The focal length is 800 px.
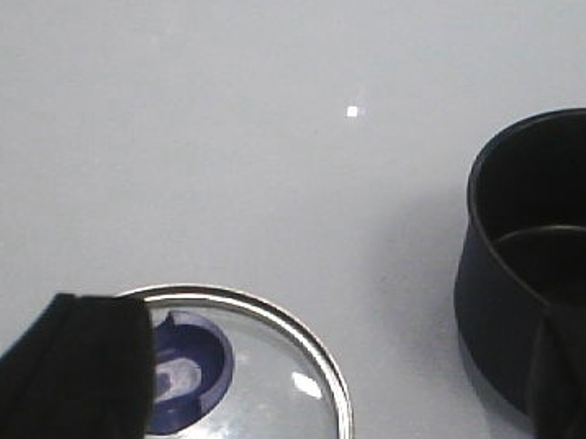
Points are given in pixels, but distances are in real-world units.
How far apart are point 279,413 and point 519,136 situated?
0.188 m

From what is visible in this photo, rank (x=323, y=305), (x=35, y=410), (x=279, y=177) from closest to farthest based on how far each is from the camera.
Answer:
(x=35, y=410) < (x=323, y=305) < (x=279, y=177)

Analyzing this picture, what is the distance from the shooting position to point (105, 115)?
557mm

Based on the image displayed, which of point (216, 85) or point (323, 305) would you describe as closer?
point (323, 305)

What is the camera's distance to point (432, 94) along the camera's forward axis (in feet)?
1.926

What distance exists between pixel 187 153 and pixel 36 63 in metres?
0.155

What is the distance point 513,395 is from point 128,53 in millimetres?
384

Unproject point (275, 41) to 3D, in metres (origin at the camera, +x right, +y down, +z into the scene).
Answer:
(-0.014, -0.141, 0.632)

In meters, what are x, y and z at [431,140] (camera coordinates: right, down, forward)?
(0.095, -0.055, 0.546)

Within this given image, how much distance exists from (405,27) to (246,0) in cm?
13.7

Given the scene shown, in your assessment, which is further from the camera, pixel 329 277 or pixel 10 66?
pixel 10 66

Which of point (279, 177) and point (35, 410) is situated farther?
point (279, 177)

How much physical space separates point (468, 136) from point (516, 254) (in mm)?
120

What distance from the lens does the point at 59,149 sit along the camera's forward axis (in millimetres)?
530

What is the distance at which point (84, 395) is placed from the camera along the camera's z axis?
88mm

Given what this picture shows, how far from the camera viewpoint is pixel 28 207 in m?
0.491

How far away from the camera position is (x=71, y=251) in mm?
466

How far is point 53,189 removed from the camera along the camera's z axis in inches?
19.77

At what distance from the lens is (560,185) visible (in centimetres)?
45.6

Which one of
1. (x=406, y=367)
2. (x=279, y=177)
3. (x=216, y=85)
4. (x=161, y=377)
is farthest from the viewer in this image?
(x=216, y=85)

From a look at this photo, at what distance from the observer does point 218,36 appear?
0.633m

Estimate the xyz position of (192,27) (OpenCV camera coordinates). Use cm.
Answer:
(-8.1, -15.5, 64.4)

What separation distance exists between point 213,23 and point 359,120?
0.166m
